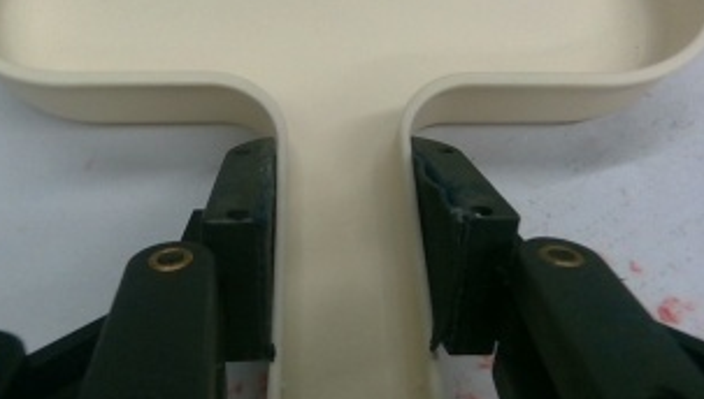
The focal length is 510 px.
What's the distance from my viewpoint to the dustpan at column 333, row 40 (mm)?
117
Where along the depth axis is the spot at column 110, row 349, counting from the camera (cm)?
5.3
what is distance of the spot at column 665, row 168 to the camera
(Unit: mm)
123
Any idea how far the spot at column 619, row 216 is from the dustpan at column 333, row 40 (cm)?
7.5
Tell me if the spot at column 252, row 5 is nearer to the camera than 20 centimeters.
Yes.
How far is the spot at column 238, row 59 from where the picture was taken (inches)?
4.5
